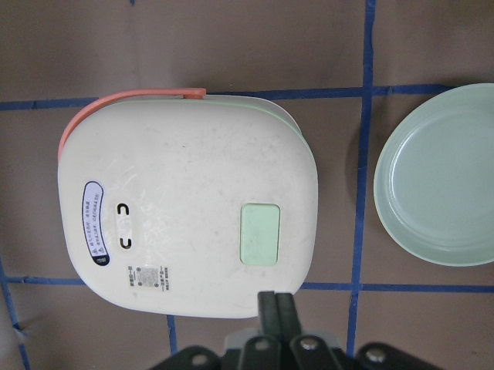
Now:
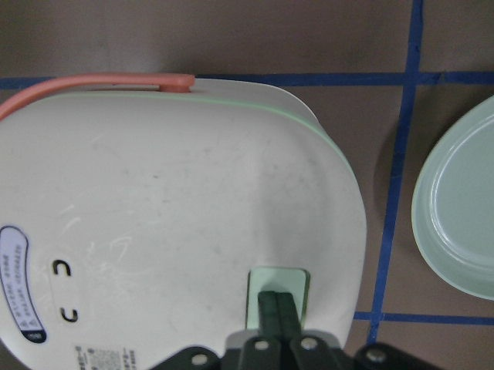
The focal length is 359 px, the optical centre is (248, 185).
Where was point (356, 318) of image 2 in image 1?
[339, 289]
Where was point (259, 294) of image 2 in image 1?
[248, 222]
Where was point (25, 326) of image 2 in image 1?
[95, 253]
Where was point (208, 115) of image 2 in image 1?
[214, 109]
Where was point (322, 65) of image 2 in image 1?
[299, 83]
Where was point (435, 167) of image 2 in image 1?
[390, 158]
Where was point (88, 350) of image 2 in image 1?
[136, 269]
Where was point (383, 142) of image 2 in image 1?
[349, 141]
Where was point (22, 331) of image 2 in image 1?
[93, 257]
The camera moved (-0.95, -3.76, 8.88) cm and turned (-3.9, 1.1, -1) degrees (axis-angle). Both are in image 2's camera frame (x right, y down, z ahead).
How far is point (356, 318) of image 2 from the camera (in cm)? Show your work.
Same point in image 1: (339, 289)
Lens distortion: small
Without the rotation = (339, 289) rotated by (3.9, -1.1, 1) degrees = (329, 264)
Parallax in y = 264 - 318 = -54 px
Pixels from centre = 264 - 185 = 79 px
Depth = (focal length * move down - pixels from centre * move ahead) / parallax = (359 * (-3.76) - 79 * 8.88) / (-54) = (-1349.84 - 701.52) / (-54) = -2051.36 / (-54) = 38.0 cm
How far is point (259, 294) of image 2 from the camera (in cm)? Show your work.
Same point in image 1: (248, 222)
Lens distortion: small
Without the rotation = (248, 222) rotated by (3.9, -1.1, 1) degrees = (241, 197)
Parallax in y = 197 - 294 = -97 px
Pixels from centre = 197 - 185 = 12 px
Depth = (focal length * move down - pixels from centre * move ahead) / parallax = (359 * (-3.76) - 12 * 8.88) / (-97) = (-1349.84 - 106.56) / (-97) = -1456.4 / (-97) = 15.0 cm
